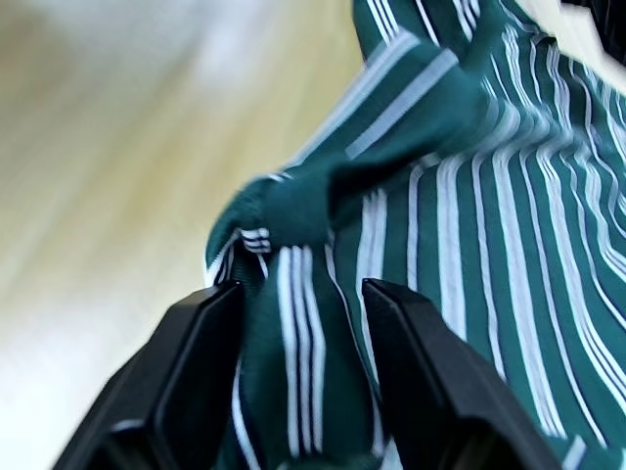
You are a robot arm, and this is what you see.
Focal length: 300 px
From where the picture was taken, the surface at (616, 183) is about 8.3 inches away.
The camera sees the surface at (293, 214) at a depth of 4.2 inches.
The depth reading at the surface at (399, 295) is 3.1 inches.
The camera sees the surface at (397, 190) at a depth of 5.8 inches.
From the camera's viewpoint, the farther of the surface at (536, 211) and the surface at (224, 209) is the surface at (536, 211).
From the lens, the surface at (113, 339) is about 3.8 inches away.
